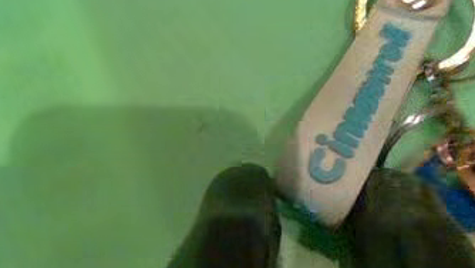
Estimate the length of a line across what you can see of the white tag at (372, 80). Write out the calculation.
Real size ≈ 1.3 cm
Edges: (340, 63), (404, 97)
Size in pixels = √((404 − 340)² + (97 − 63)²) = 72 px
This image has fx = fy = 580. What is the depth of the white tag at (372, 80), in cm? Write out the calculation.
Distance = focal length × real size / size in pixels = 580 × 1.3 / 72 = 10.5 cm
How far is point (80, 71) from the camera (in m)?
0.12
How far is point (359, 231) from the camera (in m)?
0.09
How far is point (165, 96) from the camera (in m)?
0.12
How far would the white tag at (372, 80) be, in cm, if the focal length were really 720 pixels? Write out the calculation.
Distance = focal length × real size / size in pixels = 720 × 1.3 / 72 = 13.0 cm
